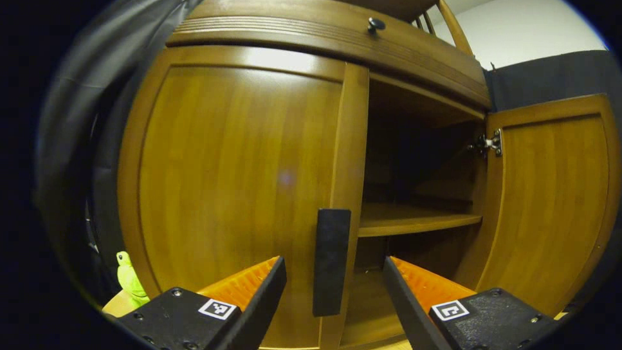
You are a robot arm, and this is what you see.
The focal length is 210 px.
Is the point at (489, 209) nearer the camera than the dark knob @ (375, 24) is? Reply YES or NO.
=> NO
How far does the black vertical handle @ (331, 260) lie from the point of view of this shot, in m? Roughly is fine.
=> Looks like 0.17 m.
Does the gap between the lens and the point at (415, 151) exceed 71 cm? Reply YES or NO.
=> NO
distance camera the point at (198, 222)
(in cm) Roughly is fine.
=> The depth is 17 cm.
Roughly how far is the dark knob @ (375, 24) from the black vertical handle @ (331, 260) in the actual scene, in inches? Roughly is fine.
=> They're about 13 in apart.
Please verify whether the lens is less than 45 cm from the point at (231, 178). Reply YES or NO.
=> YES
